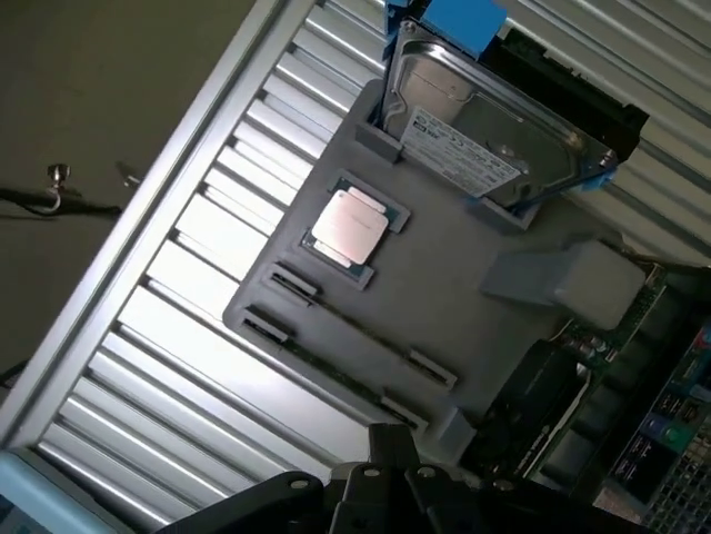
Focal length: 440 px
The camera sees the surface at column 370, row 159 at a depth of 309mm.
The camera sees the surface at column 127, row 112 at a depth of 1184mm.
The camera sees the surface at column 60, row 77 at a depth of 1193mm.
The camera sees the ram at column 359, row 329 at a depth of 301mm.
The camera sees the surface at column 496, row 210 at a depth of 273mm.
